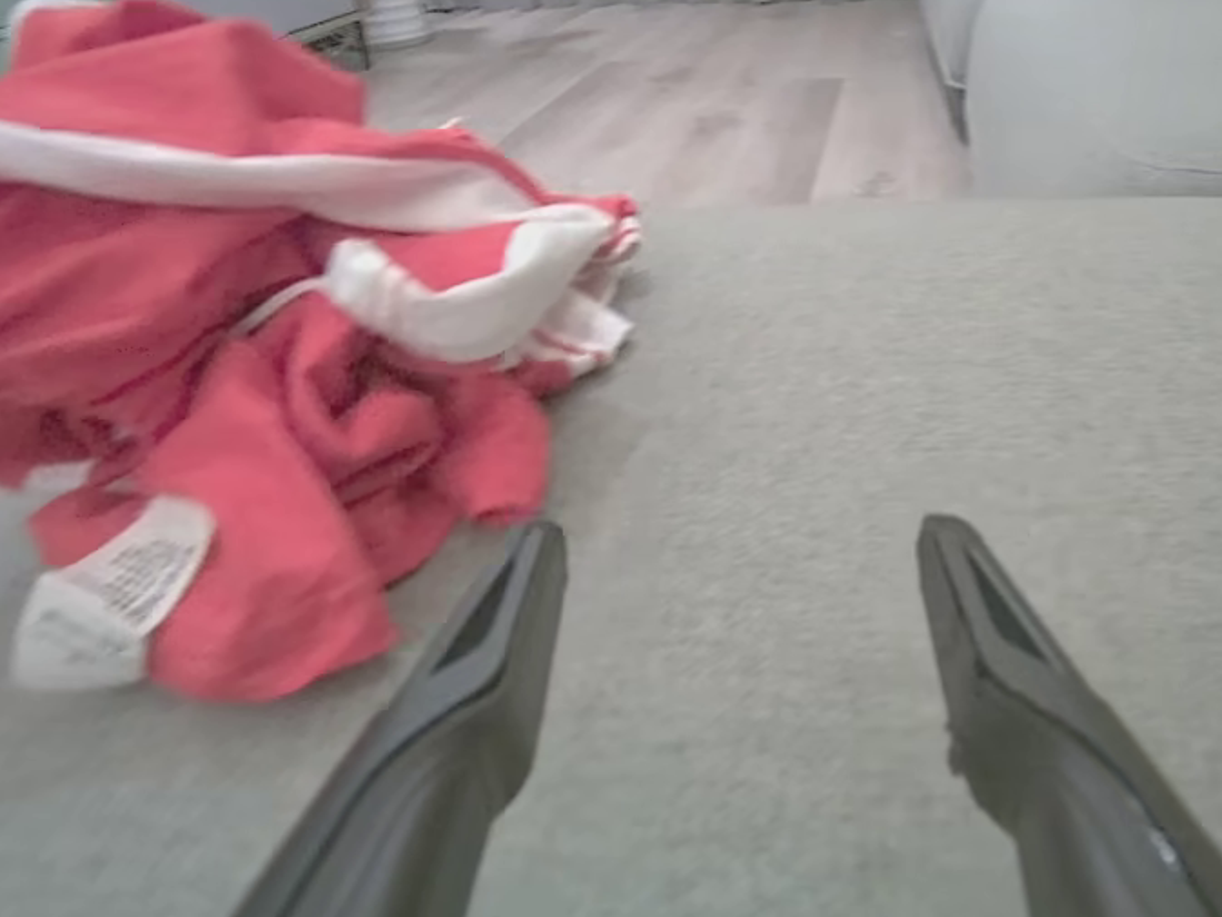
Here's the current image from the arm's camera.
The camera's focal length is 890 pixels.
1. Splitting the image down the middle and listing items per half, on which half's list, left or right, does the fabric at (48,240) appear?
left
2. To make the centring error on the fabric at (48,240) worse, should the camera be rotated left or right?
right
